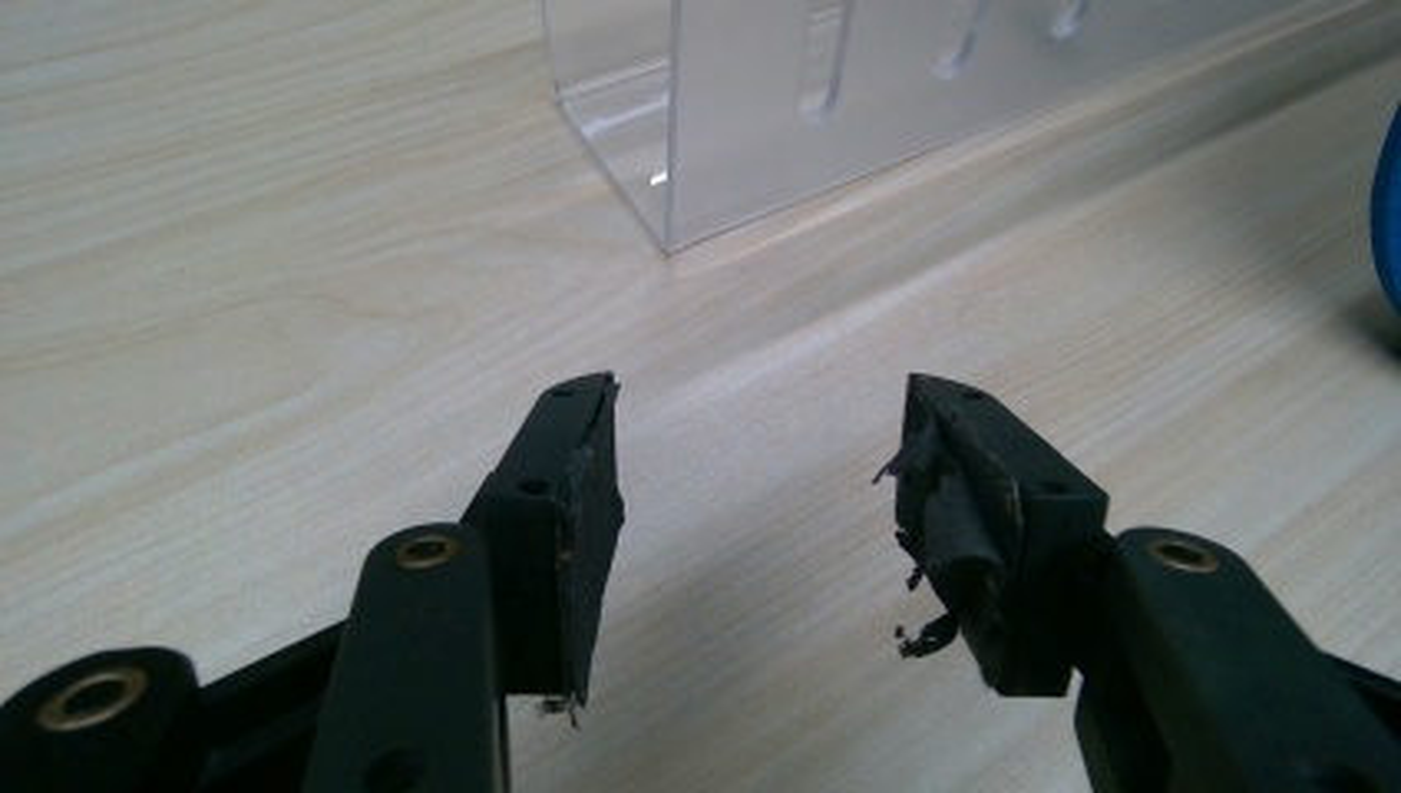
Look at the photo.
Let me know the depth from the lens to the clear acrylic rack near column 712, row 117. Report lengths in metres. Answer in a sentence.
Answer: The clear acrylic rack near column 712, row 117 is at a depth of 0.143 metres.
